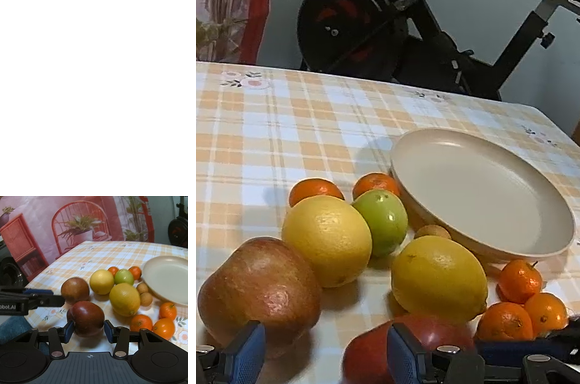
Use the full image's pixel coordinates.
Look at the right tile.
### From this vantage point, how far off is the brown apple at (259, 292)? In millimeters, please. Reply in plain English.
The distance between the lens and the brown apple at (259, 292) is 181 mm.

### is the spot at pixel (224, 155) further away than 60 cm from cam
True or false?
false

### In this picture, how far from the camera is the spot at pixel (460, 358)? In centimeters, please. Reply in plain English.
Seen from the camera, the spot at pixel (460, 358) lies at a depth of 9.7 cm.

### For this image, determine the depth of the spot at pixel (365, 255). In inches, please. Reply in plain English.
The spot at pixel (365, 255) is at a depth of 10.0 in.

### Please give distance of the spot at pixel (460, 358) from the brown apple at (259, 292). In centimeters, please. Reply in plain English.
The vector from the spot at pixel (460, 358) to the brown apple at (259, 292) has a length of 11.5 cm.

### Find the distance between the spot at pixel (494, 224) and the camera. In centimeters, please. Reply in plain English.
The estimated depth of the spot at pixel (494, 224) from the camera is 37.8 cm.

